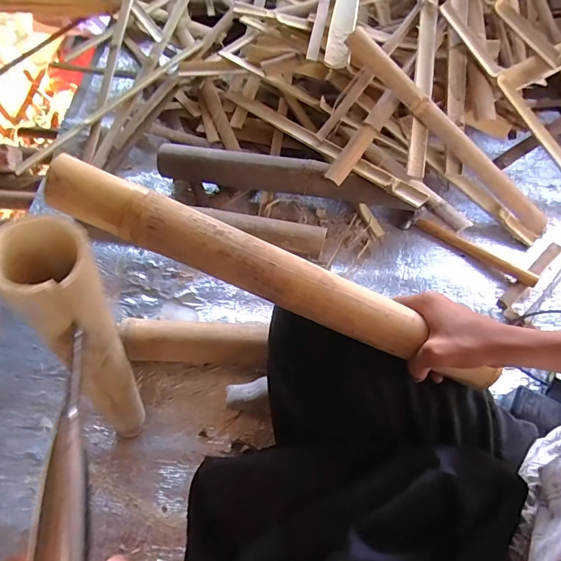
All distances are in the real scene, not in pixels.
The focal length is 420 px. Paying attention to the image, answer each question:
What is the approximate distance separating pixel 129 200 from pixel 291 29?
0.643 meters

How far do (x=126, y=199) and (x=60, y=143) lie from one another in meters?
0.668

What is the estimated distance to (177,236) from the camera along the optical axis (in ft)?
1.383

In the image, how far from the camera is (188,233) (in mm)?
422

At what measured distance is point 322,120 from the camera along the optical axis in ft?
3.043

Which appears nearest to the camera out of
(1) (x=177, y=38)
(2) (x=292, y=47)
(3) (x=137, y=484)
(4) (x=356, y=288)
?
(4) (x=356, y=288)

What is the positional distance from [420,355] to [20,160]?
95.5 cm

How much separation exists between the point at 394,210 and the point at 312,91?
1.156 feet

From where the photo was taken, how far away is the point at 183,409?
2.275 feet

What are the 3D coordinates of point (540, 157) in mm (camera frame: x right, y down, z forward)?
(560, -265, 916)

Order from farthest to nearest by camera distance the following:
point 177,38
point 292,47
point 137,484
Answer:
point 177,38 > point 292,47 > point 137,484

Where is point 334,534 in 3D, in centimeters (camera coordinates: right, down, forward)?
(5.3, 25.0, 41.9)

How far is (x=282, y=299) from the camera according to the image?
1.489ft

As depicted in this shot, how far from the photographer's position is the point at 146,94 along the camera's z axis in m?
1.062

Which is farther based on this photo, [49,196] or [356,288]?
[356,288]

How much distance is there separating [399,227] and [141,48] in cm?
88.0

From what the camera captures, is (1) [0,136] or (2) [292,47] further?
(1) [0,136]

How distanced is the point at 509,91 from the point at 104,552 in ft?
3.469

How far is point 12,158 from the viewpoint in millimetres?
945

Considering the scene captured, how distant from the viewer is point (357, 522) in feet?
1.359

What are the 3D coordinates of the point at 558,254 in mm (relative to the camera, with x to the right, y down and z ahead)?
(520, -48, 794)

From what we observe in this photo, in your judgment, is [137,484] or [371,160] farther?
[371,160]

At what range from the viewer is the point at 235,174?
84.1 centimetres
